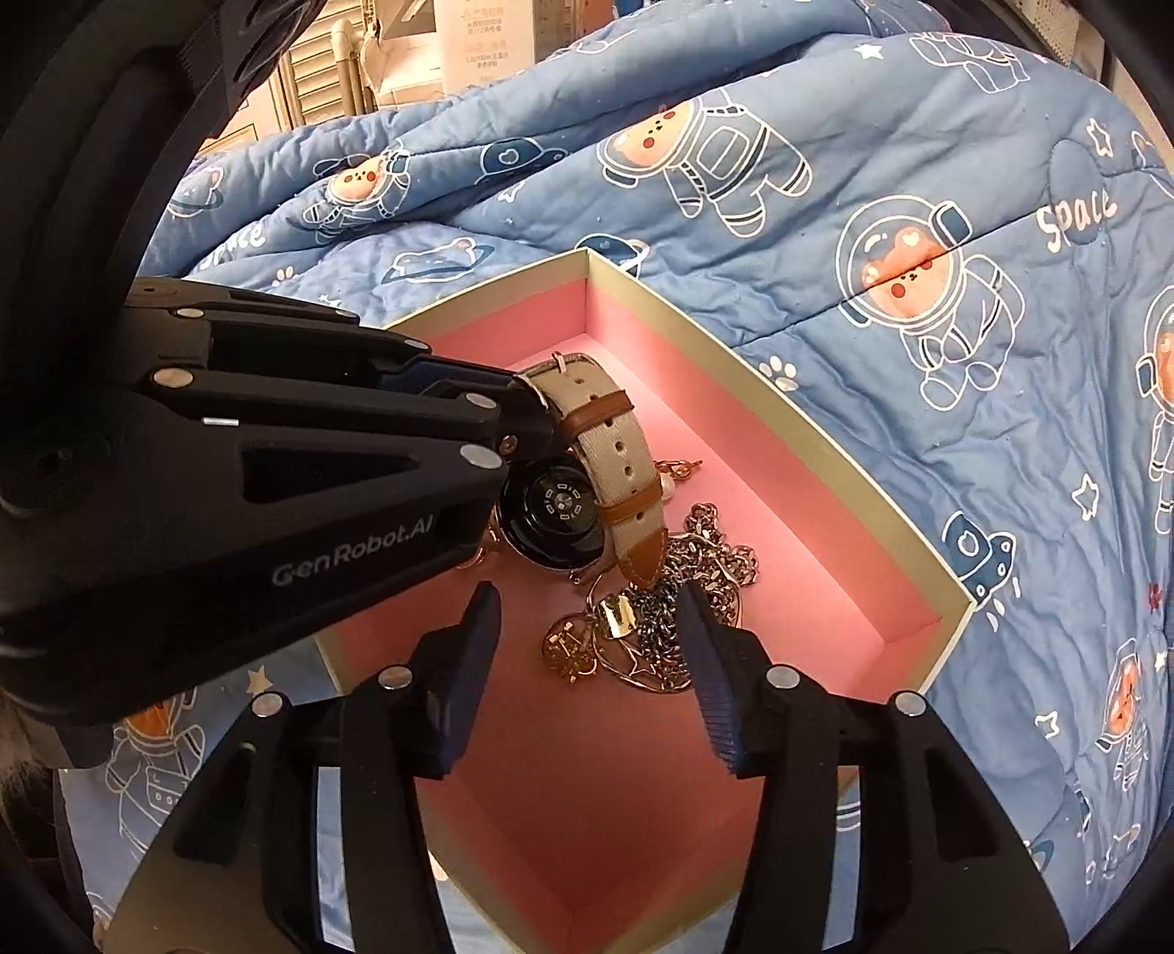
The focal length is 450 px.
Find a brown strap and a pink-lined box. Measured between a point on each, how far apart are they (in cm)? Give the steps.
Brown strap: at (617, 402), depth ≈ 10.0 cm
Pink-lined box: at (588, 820), depth ≈ 10.6 cm
Gap in the image plane ≈ 12.0 cm
Depth gap = 10.6 - 10.0 = 0.6 cm
Straight-line distance = √(gap in the image plane² + depth gap²) = √(12.0² + 0.6²) = 12.0 cm
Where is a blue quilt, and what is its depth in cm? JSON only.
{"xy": [927, 227], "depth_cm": 13.8}
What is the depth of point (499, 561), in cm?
15.2
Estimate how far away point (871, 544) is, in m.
0.124
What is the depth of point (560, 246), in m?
0.251
